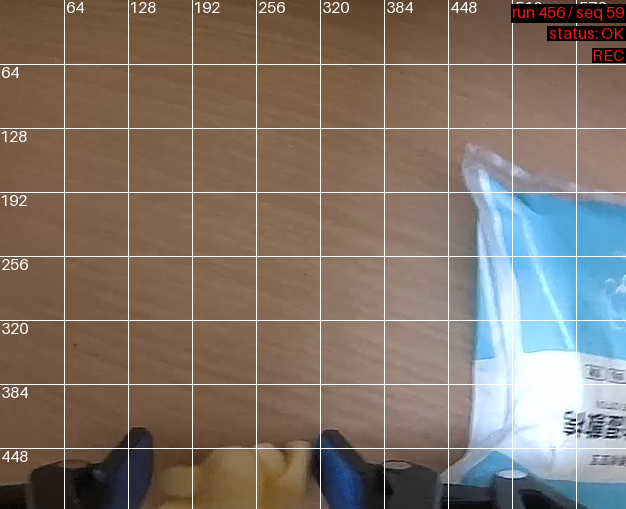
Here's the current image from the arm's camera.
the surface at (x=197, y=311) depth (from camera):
16.4 centimeters
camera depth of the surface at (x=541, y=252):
15.1 centimeters
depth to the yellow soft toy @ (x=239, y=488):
11.5 centimeters
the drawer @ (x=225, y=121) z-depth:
17.8 centimeters
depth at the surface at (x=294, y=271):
16.9 centimeters
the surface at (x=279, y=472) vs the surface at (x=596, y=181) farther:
The surface at (x=596, y=181)
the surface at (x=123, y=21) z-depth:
18.4 centimeters
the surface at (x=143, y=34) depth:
18.3 centimeters
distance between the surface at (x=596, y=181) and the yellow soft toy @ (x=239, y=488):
16.7 centimeters
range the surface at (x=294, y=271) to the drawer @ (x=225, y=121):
5.8 centimeters
